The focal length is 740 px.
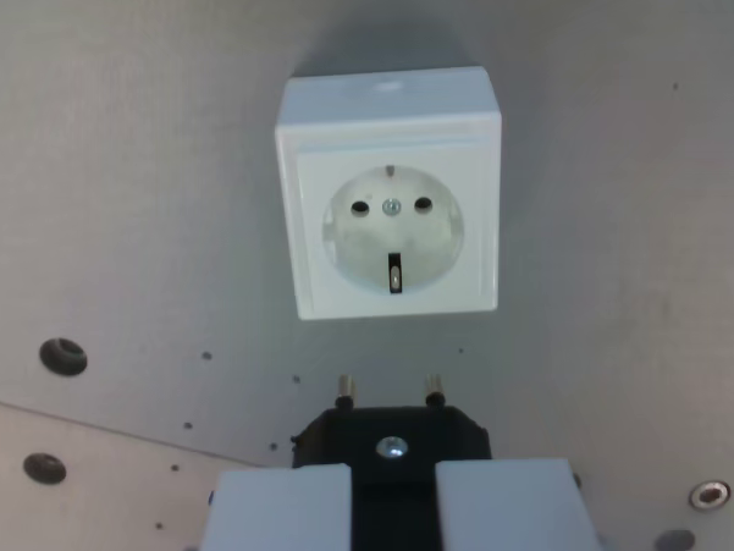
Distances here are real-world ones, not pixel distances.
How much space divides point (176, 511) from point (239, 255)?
0.133 meters

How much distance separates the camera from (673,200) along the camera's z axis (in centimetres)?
25.7

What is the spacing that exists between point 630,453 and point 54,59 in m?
0.264

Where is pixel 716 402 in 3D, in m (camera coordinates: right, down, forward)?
(0.141, 0.051, 0.298)

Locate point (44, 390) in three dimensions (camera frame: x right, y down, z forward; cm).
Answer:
(-12.8, 4.6, 29.7)

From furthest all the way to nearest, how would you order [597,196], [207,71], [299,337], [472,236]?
1. [299,337]
2. [597,196]
3. [207,71]
4. [472,236]

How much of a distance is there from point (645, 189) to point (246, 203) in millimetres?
138

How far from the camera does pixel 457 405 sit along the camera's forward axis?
11.76 inches

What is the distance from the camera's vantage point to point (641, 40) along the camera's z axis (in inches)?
9.09

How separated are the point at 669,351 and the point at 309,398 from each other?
0.467 feet

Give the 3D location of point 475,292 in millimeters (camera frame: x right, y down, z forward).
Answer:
(32, 5, 217)

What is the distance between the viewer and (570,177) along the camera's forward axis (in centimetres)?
25.2

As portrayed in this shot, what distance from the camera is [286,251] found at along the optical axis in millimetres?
265

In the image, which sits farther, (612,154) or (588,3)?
(612,154)

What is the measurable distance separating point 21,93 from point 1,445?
153 millimetres

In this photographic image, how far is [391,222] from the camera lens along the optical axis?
223 millimetres

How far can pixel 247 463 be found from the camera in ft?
1.030

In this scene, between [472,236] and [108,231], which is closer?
[472,236]

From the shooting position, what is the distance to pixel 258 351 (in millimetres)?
287

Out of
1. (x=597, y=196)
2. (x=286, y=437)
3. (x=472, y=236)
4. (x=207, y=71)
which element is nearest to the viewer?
(x=472, y=236)

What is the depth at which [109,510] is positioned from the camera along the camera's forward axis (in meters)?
0.328

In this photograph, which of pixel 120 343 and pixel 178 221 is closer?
pixel 178 221
